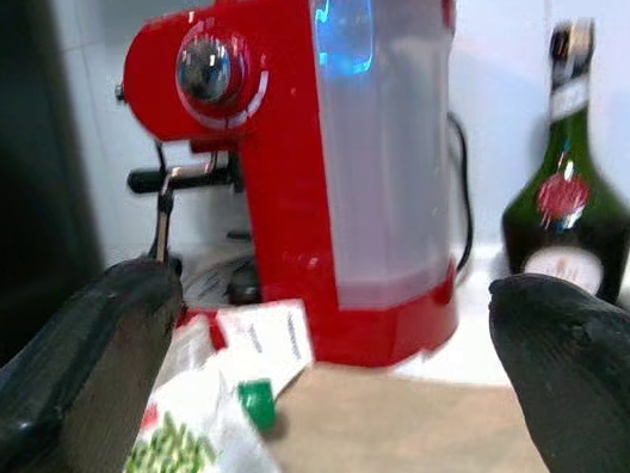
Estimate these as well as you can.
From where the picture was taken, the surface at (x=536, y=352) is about 84 mm away.
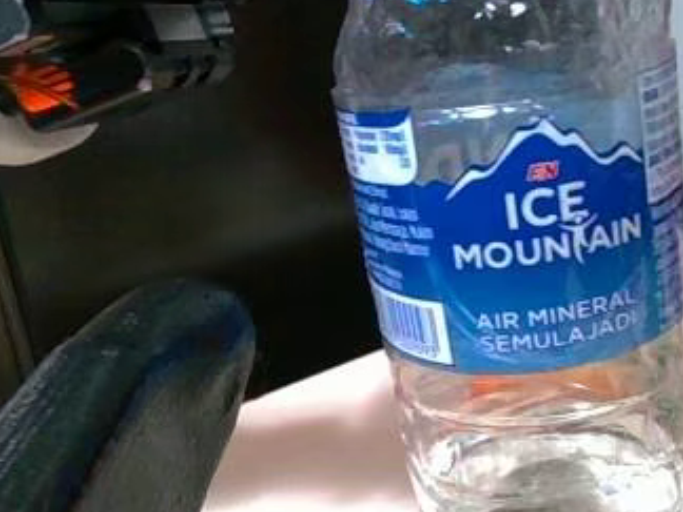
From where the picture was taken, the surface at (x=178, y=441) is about 81 mm away.
